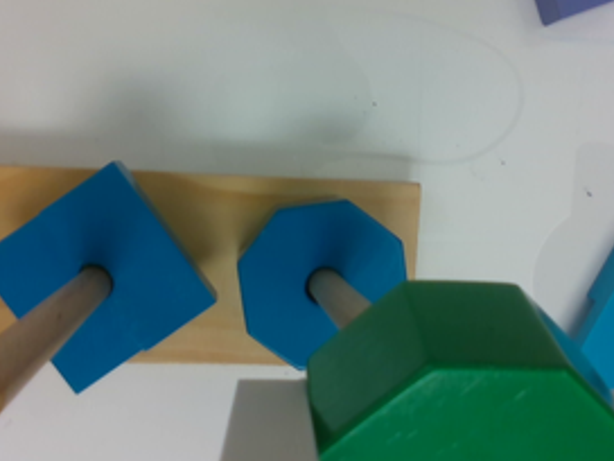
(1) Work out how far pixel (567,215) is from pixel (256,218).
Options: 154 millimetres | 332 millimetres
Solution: 154 millimetres
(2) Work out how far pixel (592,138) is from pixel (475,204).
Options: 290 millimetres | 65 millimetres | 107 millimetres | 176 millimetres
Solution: 65 millimetres
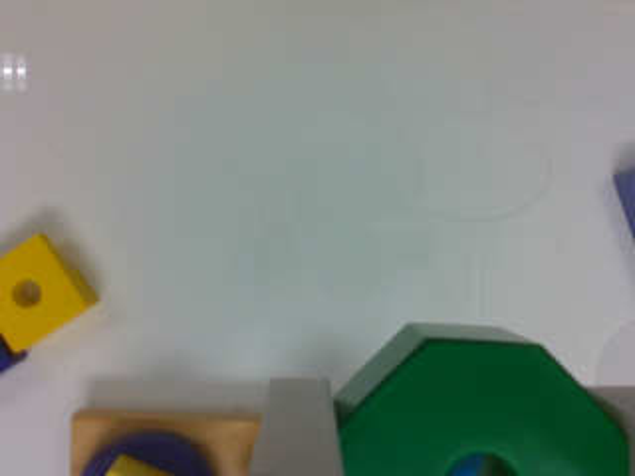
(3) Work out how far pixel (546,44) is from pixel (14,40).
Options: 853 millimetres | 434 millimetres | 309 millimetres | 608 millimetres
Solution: 309 millimetres
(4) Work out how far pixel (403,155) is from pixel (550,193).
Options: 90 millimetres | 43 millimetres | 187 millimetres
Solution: 90 millimetres
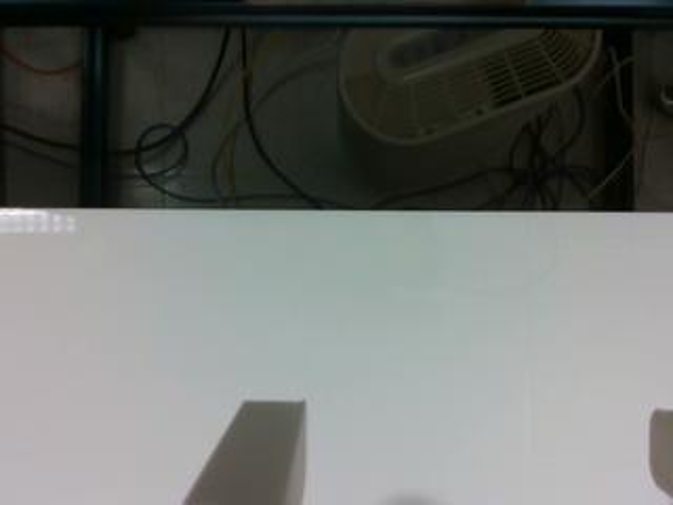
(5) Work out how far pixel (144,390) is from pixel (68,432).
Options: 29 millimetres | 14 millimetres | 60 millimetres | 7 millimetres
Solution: 60 millimetres
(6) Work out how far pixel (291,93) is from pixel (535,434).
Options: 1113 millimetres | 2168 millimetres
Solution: 1113 millimetres
